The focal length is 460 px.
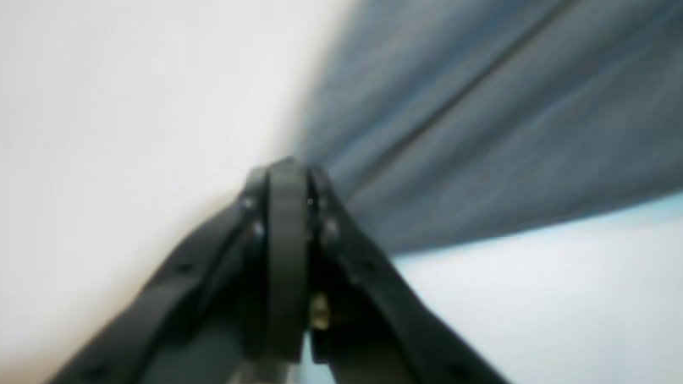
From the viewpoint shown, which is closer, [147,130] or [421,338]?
[421,338]

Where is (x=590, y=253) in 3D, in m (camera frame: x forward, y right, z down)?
(0.121, 0.061, 0.016)

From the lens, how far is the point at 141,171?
110 mm

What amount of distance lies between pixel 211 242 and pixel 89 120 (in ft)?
0.172

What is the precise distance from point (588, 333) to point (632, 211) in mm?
32

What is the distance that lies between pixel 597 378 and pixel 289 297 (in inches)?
2.99

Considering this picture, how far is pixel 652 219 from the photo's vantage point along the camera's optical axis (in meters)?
0.124

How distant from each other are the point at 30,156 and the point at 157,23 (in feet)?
0.155

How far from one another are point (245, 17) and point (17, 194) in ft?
0.242

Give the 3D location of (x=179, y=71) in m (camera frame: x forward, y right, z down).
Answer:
(0.116, -0.042, -0.031)

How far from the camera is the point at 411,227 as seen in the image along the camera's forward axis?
11.6 centimetres

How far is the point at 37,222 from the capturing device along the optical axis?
10.4cm

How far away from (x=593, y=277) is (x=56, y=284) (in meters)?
0.131

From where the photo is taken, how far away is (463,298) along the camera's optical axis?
11.5cm

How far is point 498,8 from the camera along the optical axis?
130 mm

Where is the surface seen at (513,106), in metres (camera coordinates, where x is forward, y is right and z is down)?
(0.125, 0.043, -0.021)

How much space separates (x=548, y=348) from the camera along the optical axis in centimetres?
11.4

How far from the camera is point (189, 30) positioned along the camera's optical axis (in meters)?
0.119

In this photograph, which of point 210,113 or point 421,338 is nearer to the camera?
point 421,338

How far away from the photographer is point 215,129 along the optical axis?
115mm

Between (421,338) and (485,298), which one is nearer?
(421,338)
